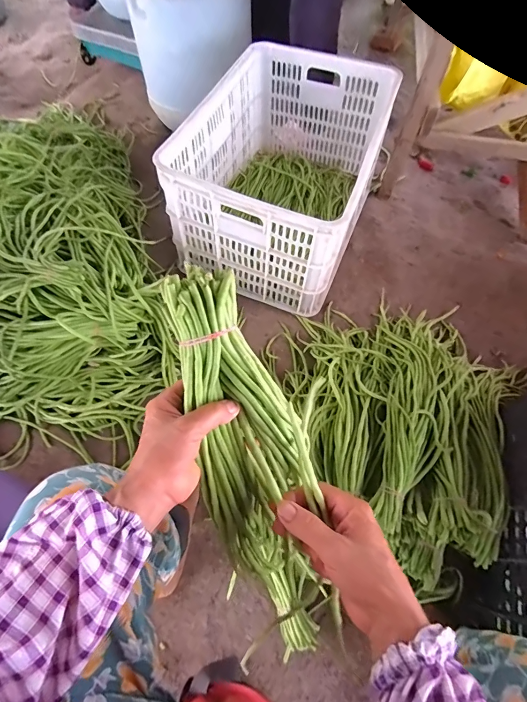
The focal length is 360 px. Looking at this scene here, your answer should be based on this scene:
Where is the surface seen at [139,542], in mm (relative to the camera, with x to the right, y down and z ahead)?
(-96, 148, 281)

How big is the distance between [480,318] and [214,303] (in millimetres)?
866

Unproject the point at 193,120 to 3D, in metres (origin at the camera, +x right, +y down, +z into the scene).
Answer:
(-0.157, -0.516, 0.814)

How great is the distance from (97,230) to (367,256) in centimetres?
71.9

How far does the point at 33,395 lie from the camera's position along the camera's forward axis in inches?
30.62

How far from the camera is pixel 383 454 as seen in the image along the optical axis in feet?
2.072

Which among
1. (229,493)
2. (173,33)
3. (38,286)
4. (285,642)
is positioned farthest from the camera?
(173,33)

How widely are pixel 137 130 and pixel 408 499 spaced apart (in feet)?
5.148

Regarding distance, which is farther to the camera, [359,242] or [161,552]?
[359,242]

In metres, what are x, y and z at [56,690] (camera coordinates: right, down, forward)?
(-0.142, 0.234, 0.251)

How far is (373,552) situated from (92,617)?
0.675 feet

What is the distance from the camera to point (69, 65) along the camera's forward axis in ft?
4.916

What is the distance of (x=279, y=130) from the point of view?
1151mm

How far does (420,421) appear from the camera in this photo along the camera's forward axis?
0.635 metres

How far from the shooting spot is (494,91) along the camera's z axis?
0.971m

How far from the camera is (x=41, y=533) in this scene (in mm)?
266

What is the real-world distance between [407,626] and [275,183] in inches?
41.80

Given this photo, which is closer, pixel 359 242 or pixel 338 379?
pixel 338 379

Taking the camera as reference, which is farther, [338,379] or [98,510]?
[338,379]

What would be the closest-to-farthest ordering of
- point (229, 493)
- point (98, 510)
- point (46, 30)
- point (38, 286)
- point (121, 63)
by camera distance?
point (98, 510)
point (229, 493)
point (38, 286)
point (121, 63)
point (46, 30)

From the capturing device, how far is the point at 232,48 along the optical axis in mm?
1138

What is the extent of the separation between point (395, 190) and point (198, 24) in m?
0.764

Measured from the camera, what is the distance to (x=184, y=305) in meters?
0.316
